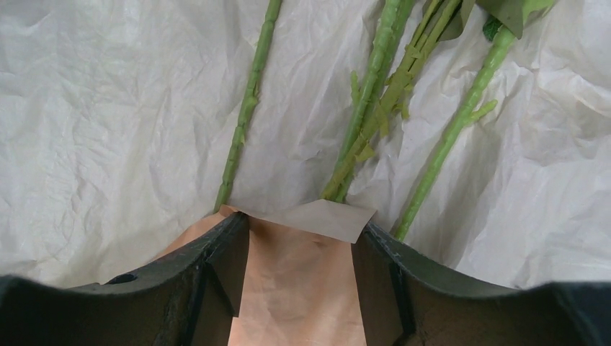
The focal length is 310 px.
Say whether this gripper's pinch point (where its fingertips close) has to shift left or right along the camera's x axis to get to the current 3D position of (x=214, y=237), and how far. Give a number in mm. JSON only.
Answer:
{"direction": "left", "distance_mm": 27}

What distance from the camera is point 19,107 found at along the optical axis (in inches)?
5.80

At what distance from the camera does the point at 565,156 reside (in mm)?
123

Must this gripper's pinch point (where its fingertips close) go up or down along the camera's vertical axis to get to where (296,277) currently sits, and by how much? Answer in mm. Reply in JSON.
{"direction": "down", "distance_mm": 29}

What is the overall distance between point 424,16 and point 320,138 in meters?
0.06

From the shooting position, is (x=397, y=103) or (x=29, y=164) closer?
(x=397, y=103)

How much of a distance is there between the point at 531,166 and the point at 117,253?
0.19m

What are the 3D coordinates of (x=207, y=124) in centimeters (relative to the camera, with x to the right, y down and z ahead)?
(-4.6, -2.4, 14.5)

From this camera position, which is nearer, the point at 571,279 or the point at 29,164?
the point at 571,279

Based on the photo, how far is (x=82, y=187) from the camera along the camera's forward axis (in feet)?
0.49

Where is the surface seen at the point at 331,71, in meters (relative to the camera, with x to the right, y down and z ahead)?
(0.011, -0.046, 0.139)

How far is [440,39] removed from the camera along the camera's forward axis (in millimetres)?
116

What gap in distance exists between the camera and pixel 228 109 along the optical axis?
14.4 cm

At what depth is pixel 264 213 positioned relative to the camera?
5.79 inches

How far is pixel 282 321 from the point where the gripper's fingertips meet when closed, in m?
0.05

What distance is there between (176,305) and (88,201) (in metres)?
0.12

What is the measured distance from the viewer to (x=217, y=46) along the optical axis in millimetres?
141

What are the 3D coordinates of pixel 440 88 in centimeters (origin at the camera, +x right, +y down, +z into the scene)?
(5.8, -3.7, 13.4)

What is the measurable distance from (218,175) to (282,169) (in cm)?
3.0

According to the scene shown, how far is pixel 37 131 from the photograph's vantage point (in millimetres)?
148

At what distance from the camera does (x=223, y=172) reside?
0.483 ft

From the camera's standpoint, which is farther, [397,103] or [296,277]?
[296,277]

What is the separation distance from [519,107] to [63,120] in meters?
0.21

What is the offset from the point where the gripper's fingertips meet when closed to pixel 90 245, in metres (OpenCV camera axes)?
(-0.102, 0.014, 0.003)

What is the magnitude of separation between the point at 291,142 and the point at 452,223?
0.261 feet
